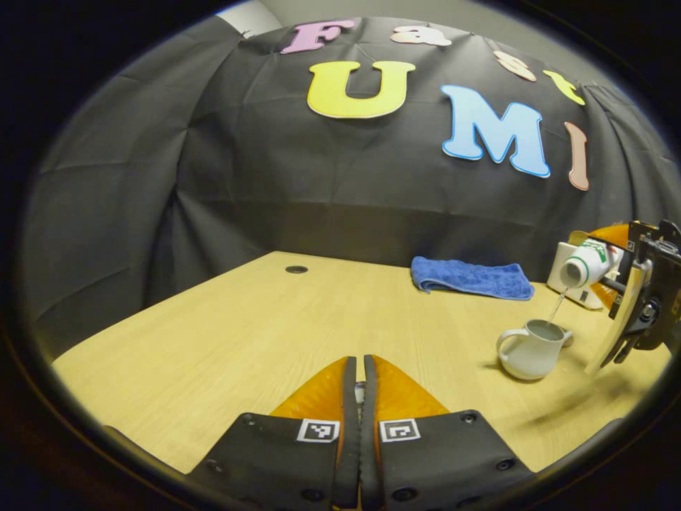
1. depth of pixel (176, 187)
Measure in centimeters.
67.0cm.
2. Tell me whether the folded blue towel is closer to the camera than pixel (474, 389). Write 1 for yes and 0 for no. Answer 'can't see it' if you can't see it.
0
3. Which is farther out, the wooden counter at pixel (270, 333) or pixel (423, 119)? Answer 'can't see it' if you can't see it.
Pixel (423, 119).
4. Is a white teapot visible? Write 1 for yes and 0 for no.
1
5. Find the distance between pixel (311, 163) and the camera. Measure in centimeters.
60.8cm.
